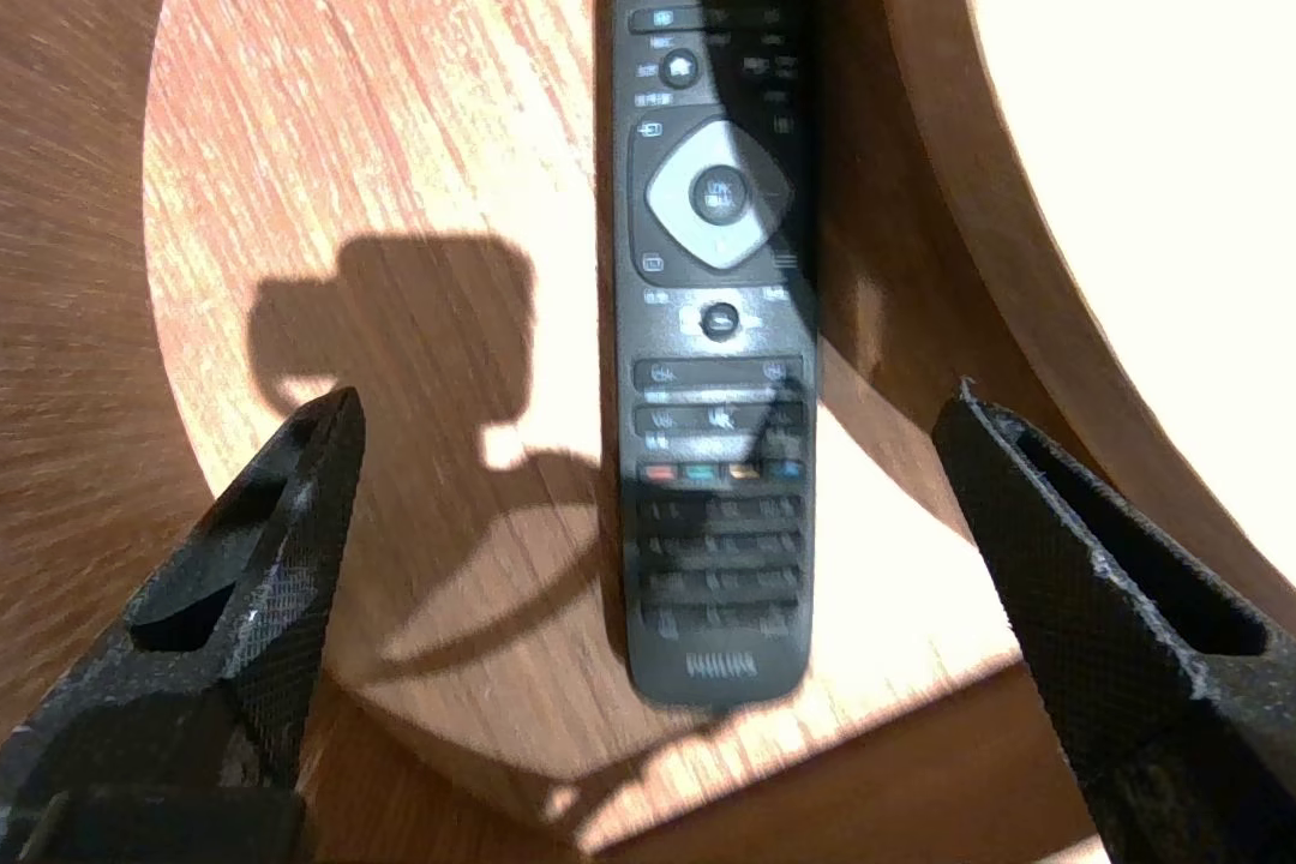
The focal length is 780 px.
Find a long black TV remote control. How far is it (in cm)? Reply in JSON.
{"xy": [714, 244], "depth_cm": 18.3}
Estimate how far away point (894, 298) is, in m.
0.199
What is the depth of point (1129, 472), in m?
0.112
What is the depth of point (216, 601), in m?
0.081
